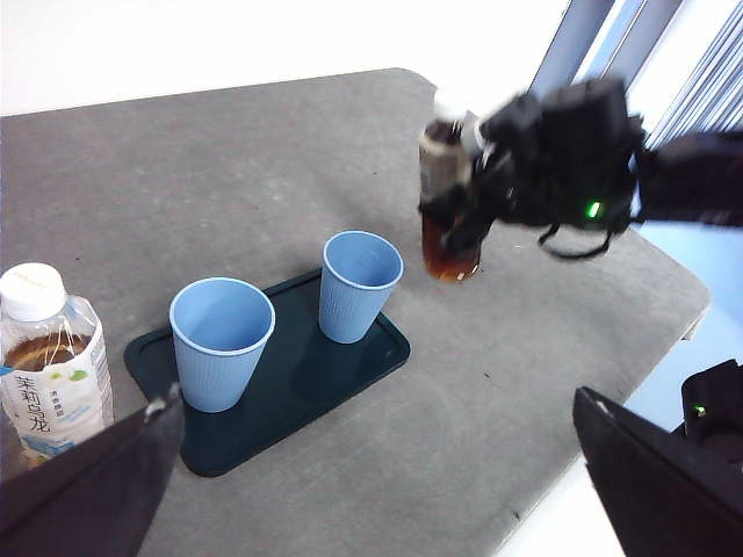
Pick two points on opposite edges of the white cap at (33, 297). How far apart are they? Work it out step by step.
Real size ~ 3.3 cm
Edges: (33, 262), (33, 320)
Size in pixels = 320 - 262 = 58 px
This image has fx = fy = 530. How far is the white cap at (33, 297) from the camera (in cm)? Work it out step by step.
Depth = focal length * real size / size in pixels = 530 * 3.3 / 58 = 30.2 cm
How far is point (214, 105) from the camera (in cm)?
87.0
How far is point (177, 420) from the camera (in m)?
0.120
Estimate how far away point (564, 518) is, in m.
0.532
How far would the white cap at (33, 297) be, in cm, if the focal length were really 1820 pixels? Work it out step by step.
Depth = focal length * real size / size in pixels = 1820 * 3.3 / 58 = 103.6 cm
